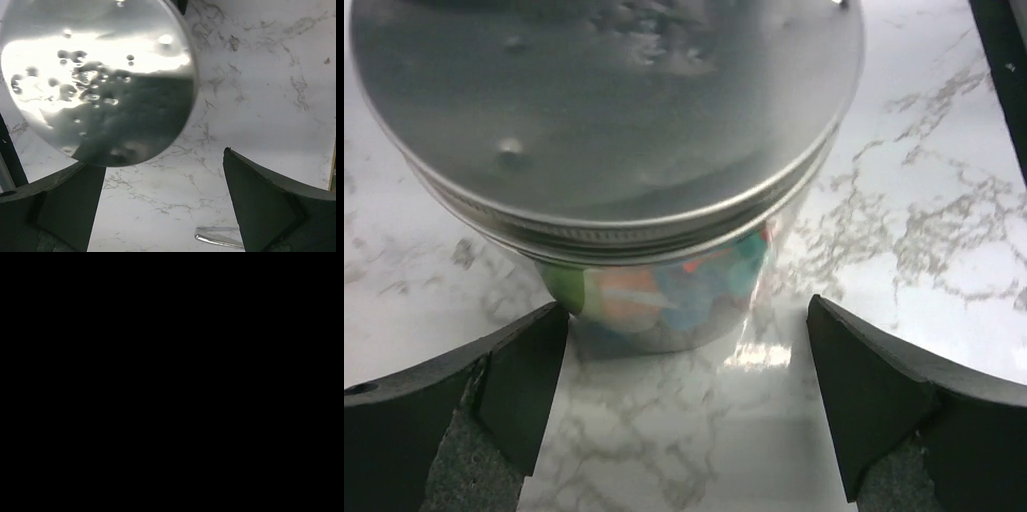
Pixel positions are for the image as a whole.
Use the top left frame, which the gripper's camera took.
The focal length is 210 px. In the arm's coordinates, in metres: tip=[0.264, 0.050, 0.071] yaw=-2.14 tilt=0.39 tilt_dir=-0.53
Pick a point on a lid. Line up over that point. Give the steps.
Lid: pixel (94, 78)
Spot straight below the gripper: (166, 117)
Offset right in the picture ≈ -0.027 m
Offset up in the picture ≈ 0.066 m
Picture right, in the arm's axes = (cos(yaw), sin(yaw)) = (cos(-2.14), sin(-2.14)) = (-0.539, -0.842)
Picture up, in the arm's axes = (-sin(yaw), cos(yaw)) = (0.842, -0.539)
Move = offset right × picture right + offset up × picture up = -0.027 × (-0.539, -0.842) + 0.066 × (0.842, -0.539) = (0.070, -0.013) m
New position = tip + move = (0.264, 0.050) + (0.070, -0.013) = (0.334, 0.037) m
Distance to move = √(0.070² + (-0.013)²) = 0.071 m
Lined up already (within 0.02 m)? 0.071 ≥ 0.02, so no
